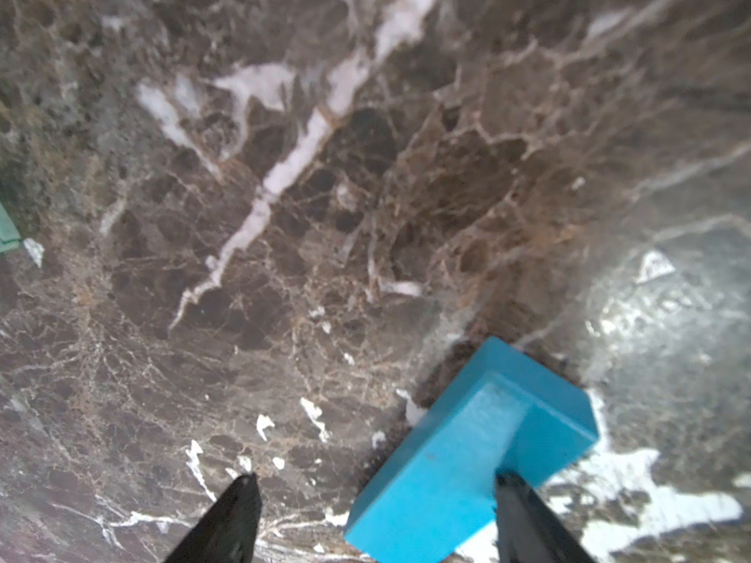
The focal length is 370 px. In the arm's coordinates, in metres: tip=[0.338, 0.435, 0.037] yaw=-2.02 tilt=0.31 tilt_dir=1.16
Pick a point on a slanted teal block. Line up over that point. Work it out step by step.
Slanted teal block: pixel (467, 463)
Spot straight below the gripper: (395, 440)
Error right in the picture ≈ 0.021 m
Error up in the picture ≈ 0.007 m, after correcting for the viewing angle (in raw pixels, the point is below the landing spot)
Picture right, in the arm's axes = (cos(yaw), sin(yaw)) = (cos(-2.02), sin(-2.02)) = (-0.434, -0.901)
Picture up, in the arm's axes = (-sin(yaw), cos(yaw)) = (0.901, -0.434)
Move = error right × picture right + error up × picture up = 0.021 × (-0.434, -0.901) + 0.007 × (0.901, -0.434) = (-0.003, -0.022) m
Target = tip + move = (0.338, 0.435) + (-0.003, -0.022) = (0.335, 0.413) m
Length of the move = √((-0.003)² + (-0.022)²) = 0.022 m
Already lined up (within 0.02 m)? 0.022 ≥ 0.02, so no
